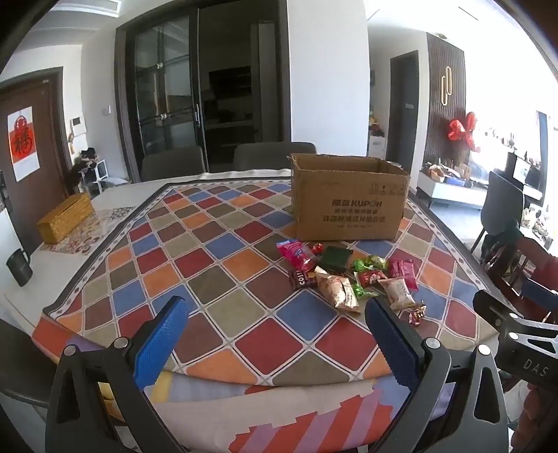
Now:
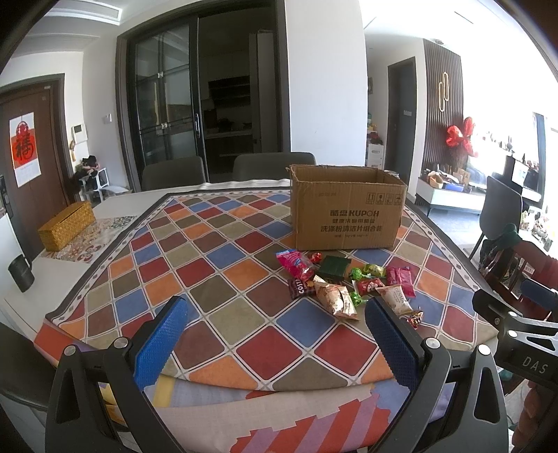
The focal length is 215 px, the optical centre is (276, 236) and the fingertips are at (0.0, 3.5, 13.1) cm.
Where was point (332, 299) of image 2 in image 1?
[334, 291]
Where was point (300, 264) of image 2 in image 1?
[301, 255]
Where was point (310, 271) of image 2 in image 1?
[312, 262]
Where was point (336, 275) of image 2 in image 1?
[338, 266]
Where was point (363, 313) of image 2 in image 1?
[363, 310]
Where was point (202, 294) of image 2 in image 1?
[201, 286]
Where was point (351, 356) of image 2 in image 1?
[353, 350]
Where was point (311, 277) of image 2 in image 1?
[313, 268]
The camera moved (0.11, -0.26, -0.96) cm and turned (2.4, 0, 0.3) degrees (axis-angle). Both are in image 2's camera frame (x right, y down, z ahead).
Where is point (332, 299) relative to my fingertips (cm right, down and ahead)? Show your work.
Match in image 1: (334, 291)
Lens distortion: small
Without the rotation = (334, 291) rotated by (-2.4, 0, -0.3) degrees = (335, 300)
Shift in x = 335 − 332 = 3 px, too small to triangulate
Depth by eye ≈ 28.0 cm
Right of the camera ≈ 7.7 cm
Down from the camera ≈ 8.6 cm
Offset = (right, down, depth) − fingertips = (7.7, 8.6, 28.0) − (0.0, 3.5, 13.1) = (7.7, 5.1, 14.9) cm
If I closed now, would that point be between the fingertips? no
